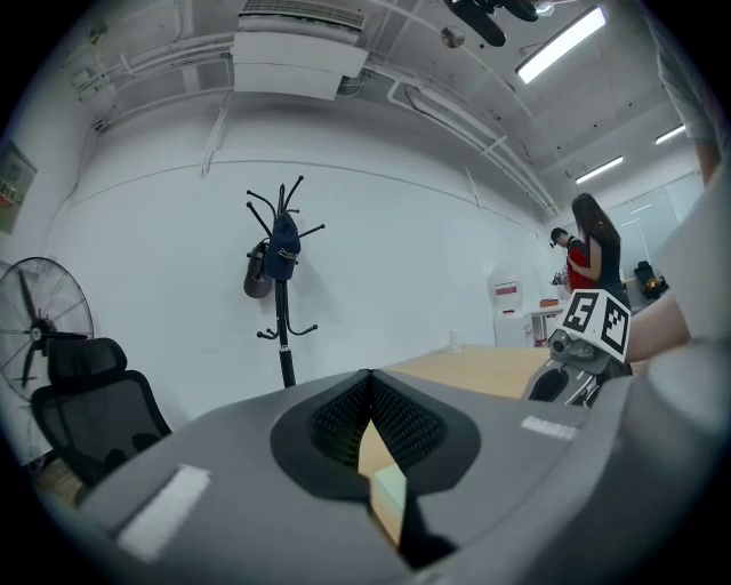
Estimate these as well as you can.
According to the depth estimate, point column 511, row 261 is 180 centimetres from the camera.
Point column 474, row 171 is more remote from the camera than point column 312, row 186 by 92 centimetres.
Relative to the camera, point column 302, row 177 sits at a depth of 65 centimetres.
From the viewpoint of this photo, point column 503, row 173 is 244 centimetres away.
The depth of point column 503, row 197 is 214 centimetres.
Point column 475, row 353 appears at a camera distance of 88 centimetres.
